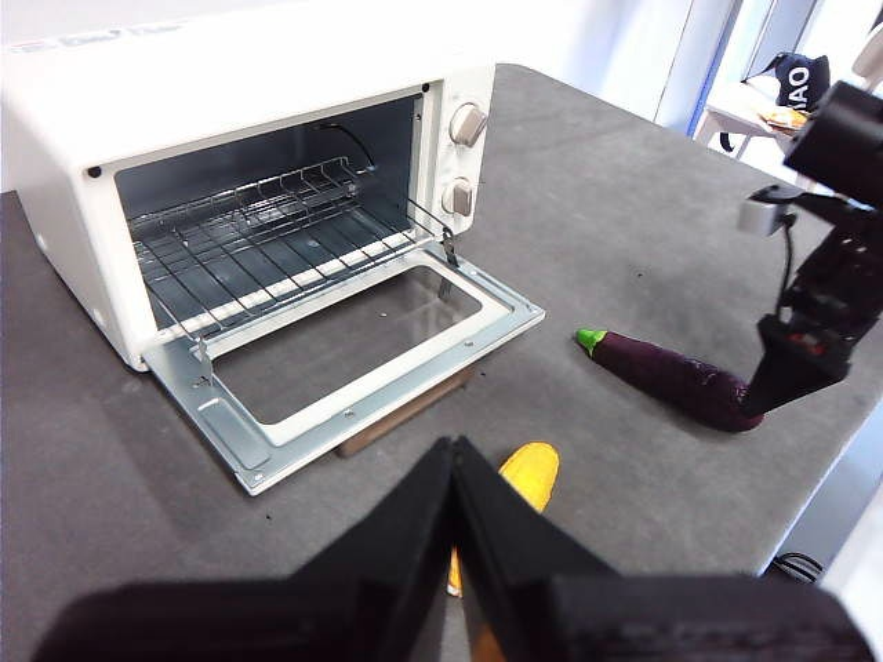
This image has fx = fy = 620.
How far laterally do the gripper fingers have to travel to be aligned with the yellow corn cob at column 529, row 469? Measure in inches. Number only. Positive means right.
Answer:
2.1
Give the along-axis distance from the fingertip plane to the eggplant at column 709, row 393. Measure in inches. Number only.
Answer:
14.2
how far ahead along the gripper direction is the yellow corn cob at column 529, row 469
Measure in inches. Number only.
Answer:
10.5
In this picture, the eggplant at column 709, row 393 is left of the gripper or right?
Answer:
right
